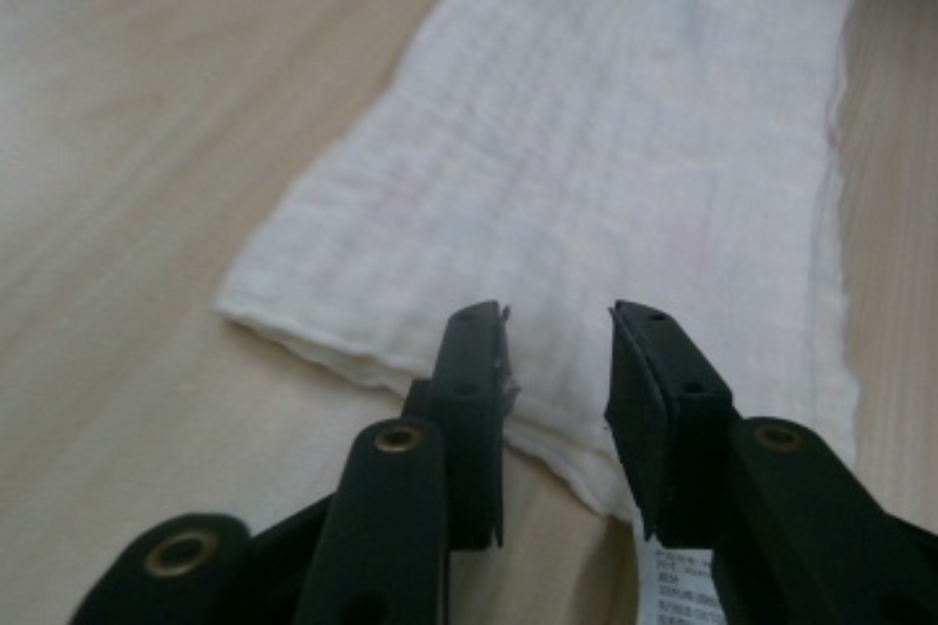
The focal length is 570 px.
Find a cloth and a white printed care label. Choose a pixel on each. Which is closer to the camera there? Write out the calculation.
Cloth: at (584, 162), depth ≈ 16.7 cm
White printed care label: at (676, 595), depth ≈ 11.2 cm
Depths: 11.2 < 16.7
Answer: white printed care label
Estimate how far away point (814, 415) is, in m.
0.140
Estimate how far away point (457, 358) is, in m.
0.084
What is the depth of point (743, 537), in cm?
6.8
